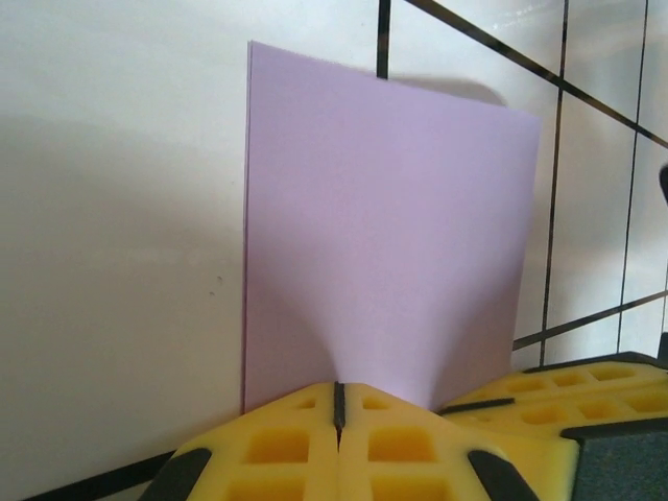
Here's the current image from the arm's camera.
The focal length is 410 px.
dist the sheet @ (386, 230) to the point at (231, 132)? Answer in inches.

approx. 1.6in

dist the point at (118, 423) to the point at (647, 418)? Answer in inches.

approx. 4.2in

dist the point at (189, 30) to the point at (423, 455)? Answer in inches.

approx. 3.1in

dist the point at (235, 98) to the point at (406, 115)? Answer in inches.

approx. 1.7in

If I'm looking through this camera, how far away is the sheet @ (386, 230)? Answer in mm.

approx. 93mm

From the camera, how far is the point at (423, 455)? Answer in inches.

approx. 2.8in

